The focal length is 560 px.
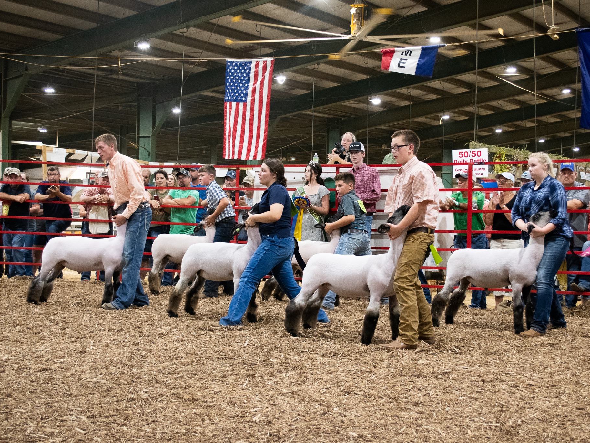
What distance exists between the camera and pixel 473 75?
55.2 feet

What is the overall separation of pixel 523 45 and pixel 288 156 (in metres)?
16.0

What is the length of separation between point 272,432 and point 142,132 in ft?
52.7

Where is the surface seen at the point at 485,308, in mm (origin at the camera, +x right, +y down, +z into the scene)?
(2661, 1207, 7728)

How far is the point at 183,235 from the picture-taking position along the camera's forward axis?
7997 mm

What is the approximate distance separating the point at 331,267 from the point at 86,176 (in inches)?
544

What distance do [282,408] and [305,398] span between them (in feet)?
0.74

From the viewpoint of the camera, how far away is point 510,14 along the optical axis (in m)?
12.6

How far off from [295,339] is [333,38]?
5387mm

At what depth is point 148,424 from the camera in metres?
3.00

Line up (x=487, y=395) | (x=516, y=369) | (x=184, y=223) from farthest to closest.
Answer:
(x=184, y=223) → (x=516, y=369) → (x=487, y=395)

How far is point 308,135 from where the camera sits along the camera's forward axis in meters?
24.9

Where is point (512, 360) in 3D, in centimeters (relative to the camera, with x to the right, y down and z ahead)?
(175, 112, 446)

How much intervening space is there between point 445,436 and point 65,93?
18258 millimetres

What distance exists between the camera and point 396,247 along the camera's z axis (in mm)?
4792

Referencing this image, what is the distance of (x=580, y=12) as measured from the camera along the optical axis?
1290 cm

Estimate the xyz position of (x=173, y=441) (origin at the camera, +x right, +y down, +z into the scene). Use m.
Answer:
(-0.61, 1.10, 2.80)

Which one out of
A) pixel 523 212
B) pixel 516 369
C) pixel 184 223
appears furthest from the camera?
pixel 184 223

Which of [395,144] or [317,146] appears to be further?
[317,146]

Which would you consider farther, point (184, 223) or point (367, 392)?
point (184, 223)

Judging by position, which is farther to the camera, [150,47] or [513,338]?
[150,47]

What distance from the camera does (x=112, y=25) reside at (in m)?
13.0

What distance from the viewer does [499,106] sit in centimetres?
2139
